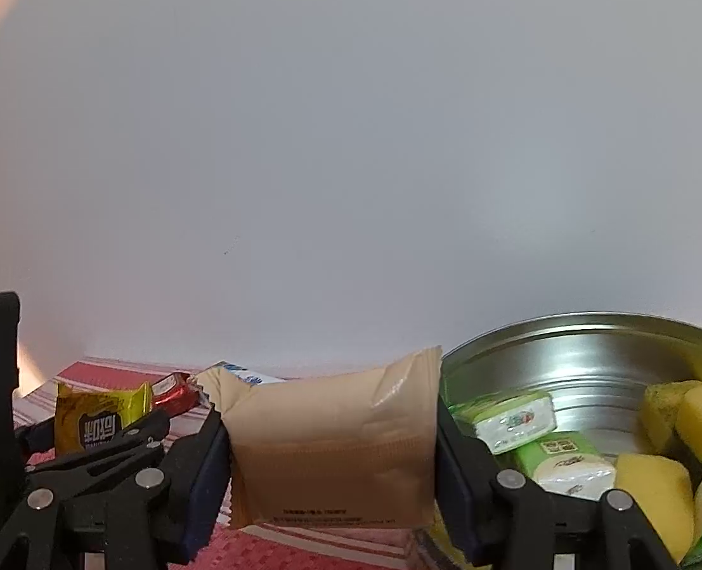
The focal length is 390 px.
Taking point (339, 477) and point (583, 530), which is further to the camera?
point (339, 477)

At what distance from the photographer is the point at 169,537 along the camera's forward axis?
5.8cm

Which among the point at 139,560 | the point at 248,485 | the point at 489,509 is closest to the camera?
the point at 139,560

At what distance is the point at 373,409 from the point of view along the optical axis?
9.0 cm

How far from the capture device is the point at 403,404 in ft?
0.298

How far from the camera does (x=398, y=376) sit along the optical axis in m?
0.095

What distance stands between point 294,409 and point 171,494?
0.038 meters

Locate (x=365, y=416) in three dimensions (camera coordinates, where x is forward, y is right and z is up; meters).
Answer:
(0.090, 0.004, -0.031)

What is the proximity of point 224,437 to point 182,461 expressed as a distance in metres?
0.016

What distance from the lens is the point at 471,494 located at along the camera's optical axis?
2.80 inches

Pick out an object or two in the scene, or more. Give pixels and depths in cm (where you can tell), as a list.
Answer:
- tan snack packet (332,445): 9.0 cm
- round metal tin (607,323)

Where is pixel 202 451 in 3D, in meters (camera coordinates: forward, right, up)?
(0.084, -0.036, -0.041)

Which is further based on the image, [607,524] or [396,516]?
[396,516]

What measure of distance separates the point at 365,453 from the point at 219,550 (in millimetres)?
189

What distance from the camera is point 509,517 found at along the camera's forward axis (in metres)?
0.064

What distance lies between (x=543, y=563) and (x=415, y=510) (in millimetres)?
47

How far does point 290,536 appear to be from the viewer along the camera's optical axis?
0.683 ft

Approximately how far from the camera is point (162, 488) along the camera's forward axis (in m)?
0.067
